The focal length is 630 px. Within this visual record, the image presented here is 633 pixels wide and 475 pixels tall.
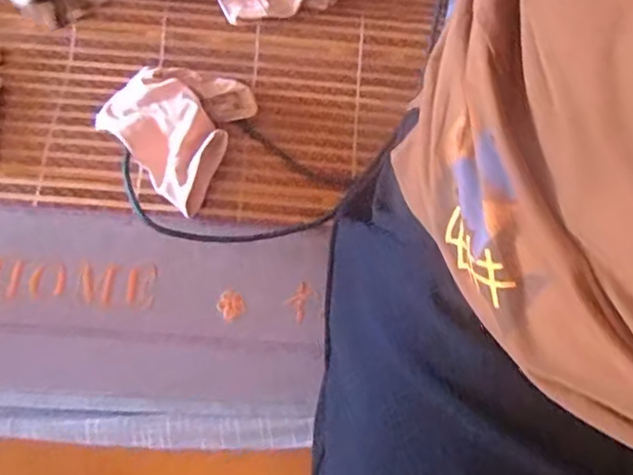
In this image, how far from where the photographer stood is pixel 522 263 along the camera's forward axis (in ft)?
1.002

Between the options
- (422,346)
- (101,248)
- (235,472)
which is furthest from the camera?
(101,248)

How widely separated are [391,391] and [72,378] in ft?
0.780

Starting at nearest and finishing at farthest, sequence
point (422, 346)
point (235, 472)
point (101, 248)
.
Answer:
point (422, 346) → point (235, 472) → point (101, 248)

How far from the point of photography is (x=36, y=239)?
50.7 cm

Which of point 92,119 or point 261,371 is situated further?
point 92,119

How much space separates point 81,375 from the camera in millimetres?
471

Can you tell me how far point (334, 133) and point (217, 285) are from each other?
0.162 m

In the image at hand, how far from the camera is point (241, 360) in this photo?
18.83 inches

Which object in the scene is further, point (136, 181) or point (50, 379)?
point (136, 181)

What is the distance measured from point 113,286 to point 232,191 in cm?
11.7

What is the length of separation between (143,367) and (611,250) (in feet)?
1.119

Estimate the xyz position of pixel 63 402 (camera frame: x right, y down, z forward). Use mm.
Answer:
(-177, 114, 464)

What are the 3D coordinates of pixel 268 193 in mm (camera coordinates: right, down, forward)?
(-39, -38, 525)

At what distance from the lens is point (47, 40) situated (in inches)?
21.92

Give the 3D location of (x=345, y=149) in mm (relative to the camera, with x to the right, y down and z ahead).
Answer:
(25, -77, 539)

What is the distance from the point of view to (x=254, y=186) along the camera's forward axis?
52.5cm

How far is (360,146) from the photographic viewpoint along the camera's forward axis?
538 mm

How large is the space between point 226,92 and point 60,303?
20.9 cm

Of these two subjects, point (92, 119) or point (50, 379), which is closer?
point (50, 379)

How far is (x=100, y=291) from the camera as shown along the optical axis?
496mm

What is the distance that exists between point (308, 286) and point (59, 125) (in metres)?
0.250

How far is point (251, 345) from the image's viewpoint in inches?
19.05
